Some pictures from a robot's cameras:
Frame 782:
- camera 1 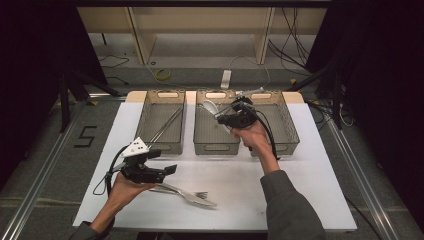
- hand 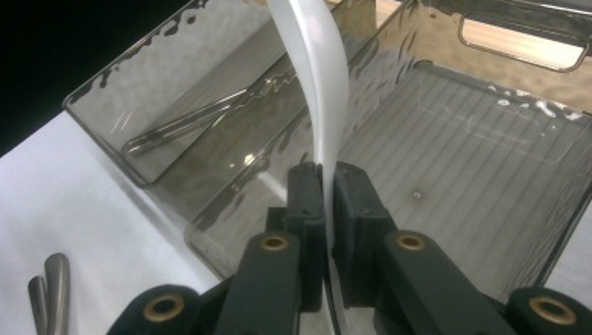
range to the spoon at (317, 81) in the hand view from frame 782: 9.2 cm
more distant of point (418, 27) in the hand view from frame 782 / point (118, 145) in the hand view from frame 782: point (118, 145) in the hand view from frame 782
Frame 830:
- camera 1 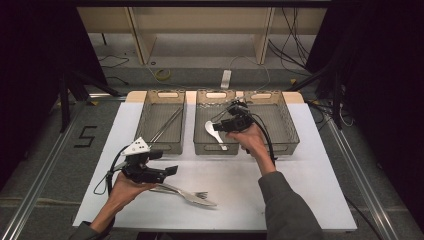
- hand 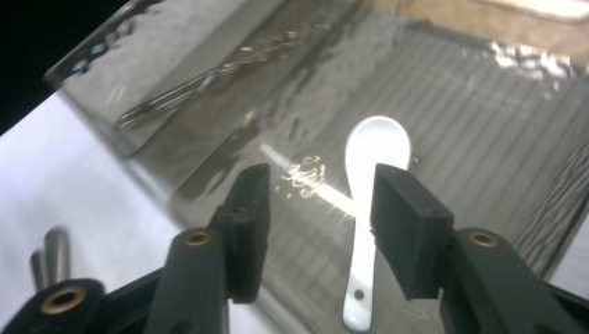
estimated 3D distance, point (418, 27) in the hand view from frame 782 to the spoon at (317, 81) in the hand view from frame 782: 23.9 cm
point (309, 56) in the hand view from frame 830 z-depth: 28.8 cm
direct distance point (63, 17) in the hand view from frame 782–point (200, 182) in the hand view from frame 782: 48.1 cm
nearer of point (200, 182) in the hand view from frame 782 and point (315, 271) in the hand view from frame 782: point (315, 271) in the hand view from frame 782
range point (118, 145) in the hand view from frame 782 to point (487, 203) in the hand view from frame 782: 33.6 cm
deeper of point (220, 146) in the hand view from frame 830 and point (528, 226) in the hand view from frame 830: point (220, 146) in the hand view from frame 830
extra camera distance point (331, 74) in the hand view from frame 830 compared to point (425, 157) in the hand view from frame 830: 5.4 cm
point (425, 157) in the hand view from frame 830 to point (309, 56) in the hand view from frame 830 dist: 14.7 cm
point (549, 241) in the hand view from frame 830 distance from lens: 17.2 cm
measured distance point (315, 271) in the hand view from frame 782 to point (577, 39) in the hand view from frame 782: 25.7 cm
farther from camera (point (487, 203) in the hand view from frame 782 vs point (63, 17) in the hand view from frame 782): point (63, 17) in the hand view from frame 782
